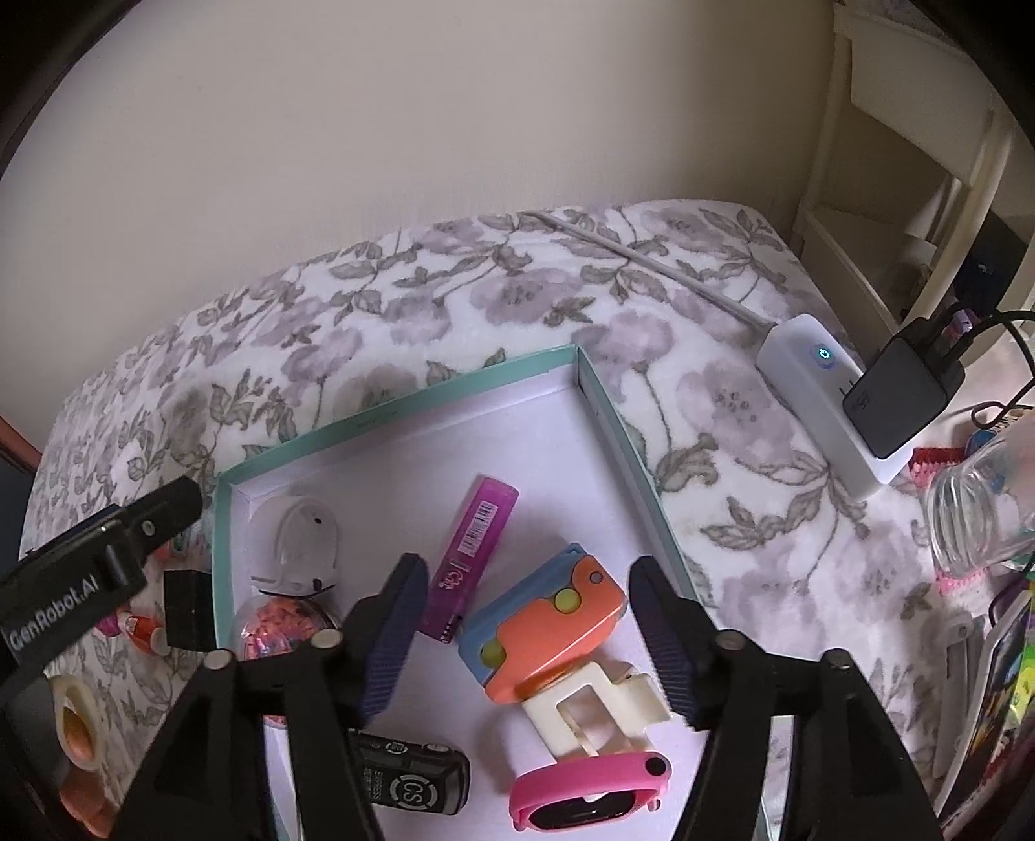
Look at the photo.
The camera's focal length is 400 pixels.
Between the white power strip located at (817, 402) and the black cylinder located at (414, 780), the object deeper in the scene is the white power strip.
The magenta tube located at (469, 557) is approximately 2.1 cm in width.
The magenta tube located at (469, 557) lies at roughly 17.5 cm from the camera.
